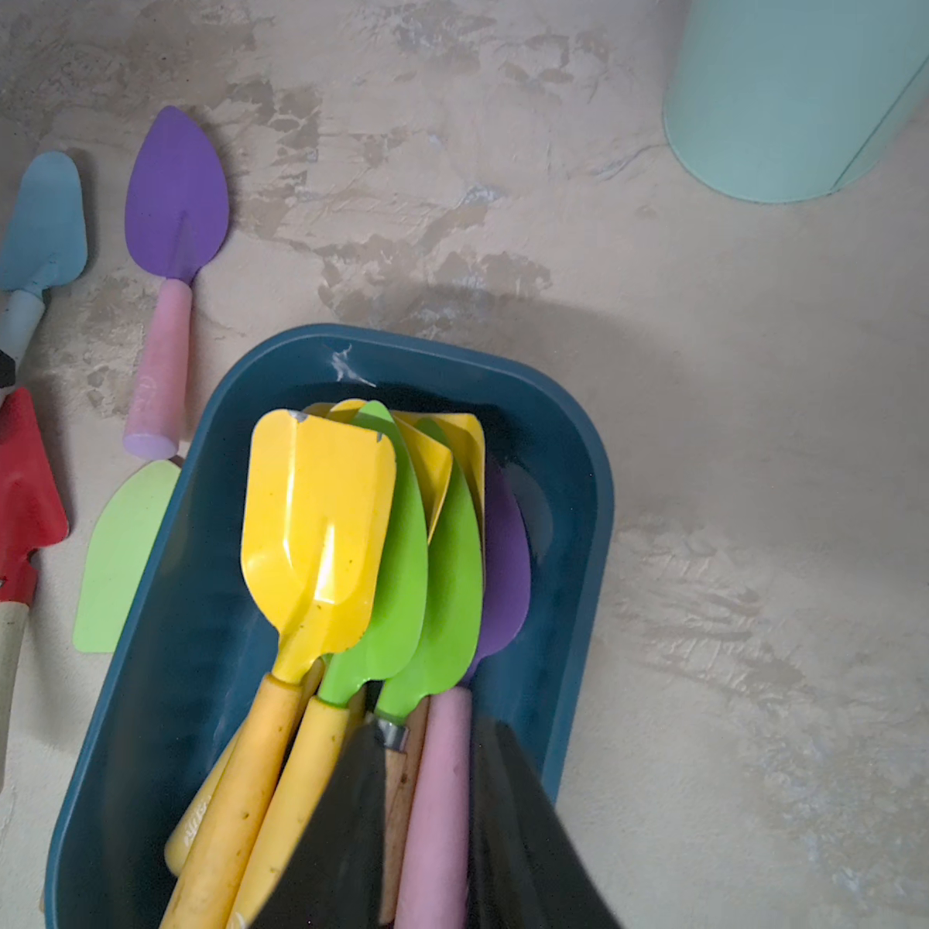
- Going 5 centimeters along the direction the fingers point: short of the storage box at (174, 683) still? Reply YES or NO.
- YES
- Going 40 centimeters along the direction the fingers point: short of the light-blue shovel at (42, 218) still? Reply YES or NO.
- NO
- Do we move right or left to line up with the light-blue shovel at (42, 218)?
- The lateral correction needed for the light-blue shovel at (42, 218) is to the left.
- In the end effector frame, what up/down move lines me up with the light-blue shovel at (42, 218)? Measure in cm. A rough figure will do.
- To bring the jaws onto the light-blue shovel at (42, 218) vertically in the wrist view, the gripper should travel 7 centimeters up.
